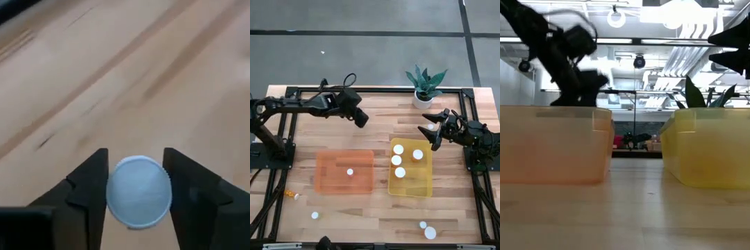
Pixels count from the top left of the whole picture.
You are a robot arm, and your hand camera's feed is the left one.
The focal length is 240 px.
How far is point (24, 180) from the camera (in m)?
0.178
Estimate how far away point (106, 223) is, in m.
0.177
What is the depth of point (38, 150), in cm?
18.5
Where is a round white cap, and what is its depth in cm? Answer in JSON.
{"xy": [137, 191], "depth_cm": 9.0}
